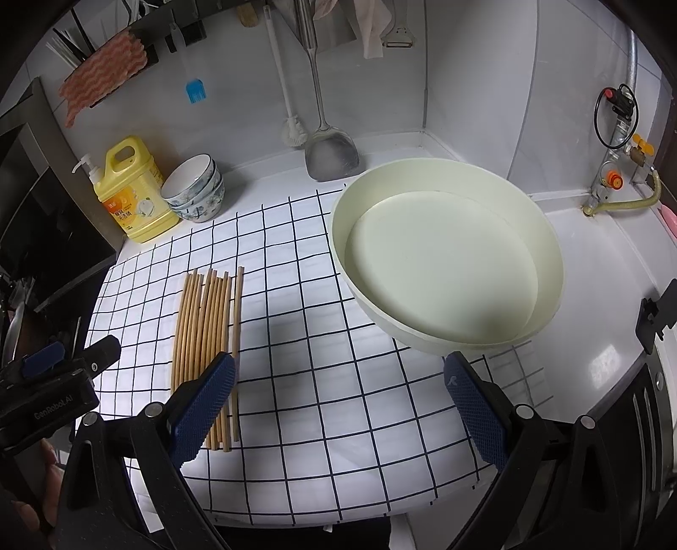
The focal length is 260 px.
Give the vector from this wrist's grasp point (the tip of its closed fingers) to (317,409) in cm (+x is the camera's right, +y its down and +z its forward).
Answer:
(-2.4, 8.8, 11.8)

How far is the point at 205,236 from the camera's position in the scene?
400mm

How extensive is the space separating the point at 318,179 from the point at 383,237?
0.659 ft

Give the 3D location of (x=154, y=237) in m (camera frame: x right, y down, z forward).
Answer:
(-0.396, -0.110, 0.448)

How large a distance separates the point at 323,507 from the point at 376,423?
105mm

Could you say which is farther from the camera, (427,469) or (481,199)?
(481,199)

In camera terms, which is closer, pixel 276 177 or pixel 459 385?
pixel 459 385

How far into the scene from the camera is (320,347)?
0.286 metres

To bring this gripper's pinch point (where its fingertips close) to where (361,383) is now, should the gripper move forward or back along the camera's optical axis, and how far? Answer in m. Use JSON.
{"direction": "forward", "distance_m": 0.129}

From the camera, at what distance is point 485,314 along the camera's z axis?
256mm

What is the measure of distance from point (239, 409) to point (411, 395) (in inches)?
7.40

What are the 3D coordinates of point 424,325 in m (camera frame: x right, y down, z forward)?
(0.088, 0.039, 0.260)

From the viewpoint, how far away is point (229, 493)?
0.195 m

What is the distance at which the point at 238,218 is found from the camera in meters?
0.405

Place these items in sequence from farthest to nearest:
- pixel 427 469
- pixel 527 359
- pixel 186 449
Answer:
1. pixel 527 359
2. pixel 427 469
3. pixel 186 449

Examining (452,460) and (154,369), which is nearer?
(452,460)

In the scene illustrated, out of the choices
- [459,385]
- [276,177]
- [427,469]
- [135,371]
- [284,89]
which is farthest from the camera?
[276,177]

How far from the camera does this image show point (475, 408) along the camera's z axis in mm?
76

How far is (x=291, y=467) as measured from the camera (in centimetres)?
21.3

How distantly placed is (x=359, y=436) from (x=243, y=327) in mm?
189

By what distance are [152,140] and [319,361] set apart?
505 millimetres

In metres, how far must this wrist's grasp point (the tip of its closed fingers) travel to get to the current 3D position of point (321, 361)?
0.155

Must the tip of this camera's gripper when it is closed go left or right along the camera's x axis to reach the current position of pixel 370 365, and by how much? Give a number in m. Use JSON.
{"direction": "right", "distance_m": 0.031}

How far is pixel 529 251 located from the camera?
291 mm

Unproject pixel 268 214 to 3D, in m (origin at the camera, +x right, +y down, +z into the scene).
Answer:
(-0.116, -0.121, 0.400)

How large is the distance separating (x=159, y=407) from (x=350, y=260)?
27.1 centimetres

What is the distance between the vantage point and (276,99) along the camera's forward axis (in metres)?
0.369
